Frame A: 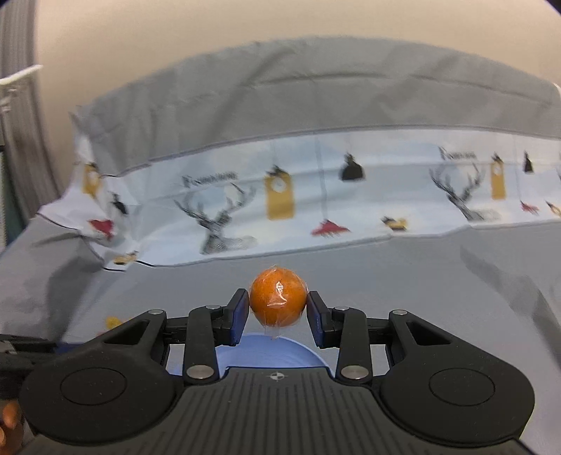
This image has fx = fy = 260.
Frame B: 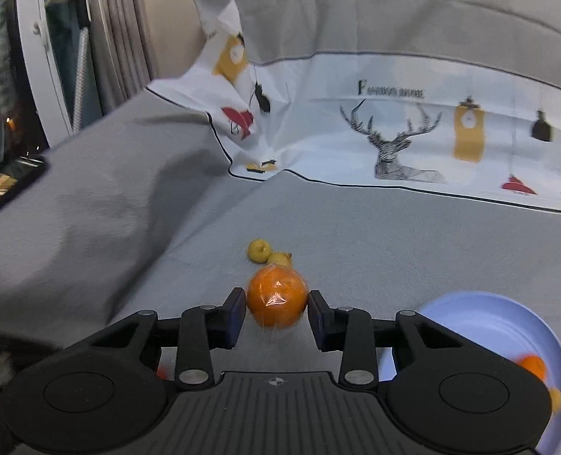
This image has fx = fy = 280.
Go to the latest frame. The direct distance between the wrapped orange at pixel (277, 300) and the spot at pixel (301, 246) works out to 8.1 inches.
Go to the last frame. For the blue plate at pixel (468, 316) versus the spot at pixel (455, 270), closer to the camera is the blue plate at pixel (468, 316).
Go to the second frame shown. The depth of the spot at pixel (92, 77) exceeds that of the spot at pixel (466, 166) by 6.1 inches.
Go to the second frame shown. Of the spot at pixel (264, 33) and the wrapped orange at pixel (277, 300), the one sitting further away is the spot at pixel (264, 33).
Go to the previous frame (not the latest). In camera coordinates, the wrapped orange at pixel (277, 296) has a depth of 5.1 inches.
